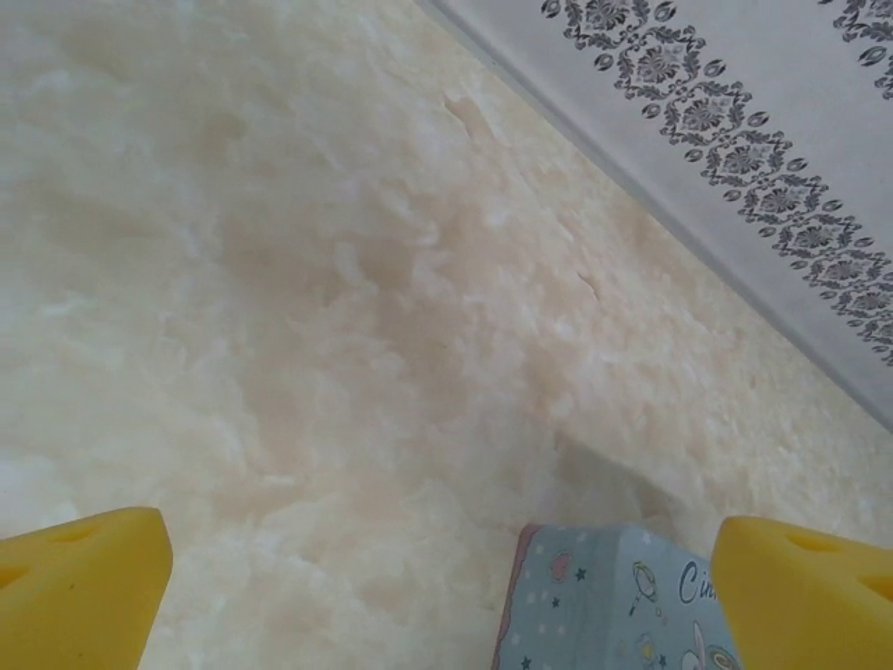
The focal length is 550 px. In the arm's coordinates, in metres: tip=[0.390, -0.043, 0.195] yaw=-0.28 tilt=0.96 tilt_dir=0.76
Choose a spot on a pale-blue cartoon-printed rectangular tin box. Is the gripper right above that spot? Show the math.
Pale-blue cartoon-printed rectangular tin box: pixel (603, 599)
Where the gripper would land: (194, 528)
Error right in the picture ~ 0.170 m
Error up in the picture ~ -0.030 m
Picture right, in the arm's axes = (cos(yaw), sin(yaw)) = (cos(-0.28), sin(-0.28)) = (0.961, -0.276)
Picture up, in the arm's axes = (-sin(yaw), cos(yaw)) = (0.276, 0.961)
Move = error right * picture right + error up * picture up = 0.170 * (0.961, -0.276) + (-0.030) * (0.276, 0.961) = (0.155, -0.076) m
New position = tip + move = (0.390, -0.043) + (0.155, -0.076) = (0.545, -0.119) m
Distance to move = sqrt(0.155**2 + (-0.076)**2) = 0.173 m
Lined up (within 0.02 m)? 0.173 >= 0.02, so no
